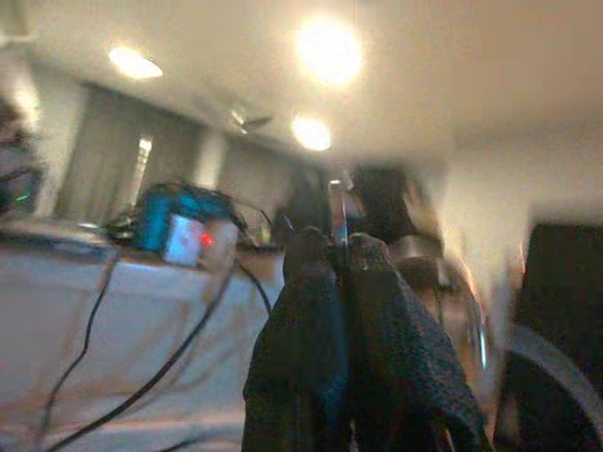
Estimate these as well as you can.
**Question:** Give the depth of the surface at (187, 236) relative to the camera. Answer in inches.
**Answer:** I'd estimate 20.4 inches.

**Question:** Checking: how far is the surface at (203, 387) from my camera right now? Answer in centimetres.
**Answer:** The surface at (203, 387) sits about 50.5 centimetres away.

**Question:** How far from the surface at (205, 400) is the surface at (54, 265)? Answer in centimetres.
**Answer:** Just about 26.0 centimetres.

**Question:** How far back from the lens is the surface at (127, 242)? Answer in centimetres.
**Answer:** The camera is 48.7 centimetres from the surface at (127, 242).

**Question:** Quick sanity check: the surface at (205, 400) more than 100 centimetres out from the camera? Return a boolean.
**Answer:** false

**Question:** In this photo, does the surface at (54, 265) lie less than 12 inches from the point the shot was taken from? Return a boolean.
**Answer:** false

